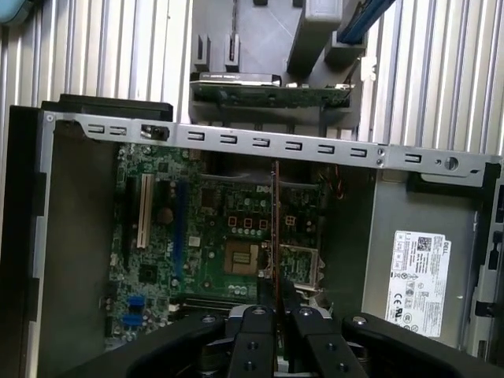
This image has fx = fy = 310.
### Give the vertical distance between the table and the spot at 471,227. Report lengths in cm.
15.3 cm

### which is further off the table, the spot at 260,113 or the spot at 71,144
the spot at 71,144

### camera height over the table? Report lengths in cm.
37.9 cm

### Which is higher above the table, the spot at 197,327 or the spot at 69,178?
the spot at 197,327

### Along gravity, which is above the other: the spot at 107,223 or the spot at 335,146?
the spot at 335,146

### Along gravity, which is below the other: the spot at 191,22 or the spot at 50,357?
the spot at 191,22

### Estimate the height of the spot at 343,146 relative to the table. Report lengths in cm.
16.9 cm

